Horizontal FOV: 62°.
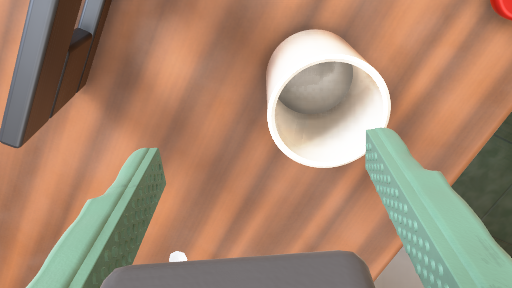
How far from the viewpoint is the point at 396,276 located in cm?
125.8

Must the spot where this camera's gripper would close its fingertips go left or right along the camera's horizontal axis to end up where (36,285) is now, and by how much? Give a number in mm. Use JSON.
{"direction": "left", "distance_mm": 53}

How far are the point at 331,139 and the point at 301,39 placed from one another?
0.067 metres

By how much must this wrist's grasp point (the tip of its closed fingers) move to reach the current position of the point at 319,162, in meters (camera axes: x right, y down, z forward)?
(0.036, 0.006, 0.086)

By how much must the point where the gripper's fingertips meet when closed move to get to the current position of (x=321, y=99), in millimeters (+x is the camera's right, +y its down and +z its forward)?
(45, -38, 141)

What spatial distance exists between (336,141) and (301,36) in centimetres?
7.2

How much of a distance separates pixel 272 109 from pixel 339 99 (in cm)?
9.1

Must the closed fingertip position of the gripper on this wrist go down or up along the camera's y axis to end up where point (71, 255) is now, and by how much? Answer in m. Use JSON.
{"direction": "down", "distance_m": 0.023}

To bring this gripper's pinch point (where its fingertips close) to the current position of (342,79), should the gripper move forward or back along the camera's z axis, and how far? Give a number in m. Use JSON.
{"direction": "forward", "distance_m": 0.135}

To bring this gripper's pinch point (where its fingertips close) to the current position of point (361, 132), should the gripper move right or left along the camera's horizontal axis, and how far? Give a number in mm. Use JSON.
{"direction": "right", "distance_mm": 63}

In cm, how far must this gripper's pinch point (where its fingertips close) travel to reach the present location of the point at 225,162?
17.3

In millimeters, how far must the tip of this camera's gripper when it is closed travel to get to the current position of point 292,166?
176

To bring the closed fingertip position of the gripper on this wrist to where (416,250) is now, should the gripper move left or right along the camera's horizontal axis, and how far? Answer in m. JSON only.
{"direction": "right", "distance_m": 0.040}

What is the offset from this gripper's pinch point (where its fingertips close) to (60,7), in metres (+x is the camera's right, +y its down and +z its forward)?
(-0.092, -0.068, 0.024)

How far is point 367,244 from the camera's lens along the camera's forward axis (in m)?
0.381

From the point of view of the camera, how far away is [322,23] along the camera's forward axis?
291 mm

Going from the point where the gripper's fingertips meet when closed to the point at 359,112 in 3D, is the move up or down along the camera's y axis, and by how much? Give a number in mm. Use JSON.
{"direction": "up", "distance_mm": 26}

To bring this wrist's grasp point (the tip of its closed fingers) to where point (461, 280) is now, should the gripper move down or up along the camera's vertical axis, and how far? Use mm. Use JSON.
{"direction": "down", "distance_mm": 23}

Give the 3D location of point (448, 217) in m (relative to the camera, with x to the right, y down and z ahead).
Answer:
(0.048, 0.018, 0.105)

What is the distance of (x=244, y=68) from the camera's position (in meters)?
0.304
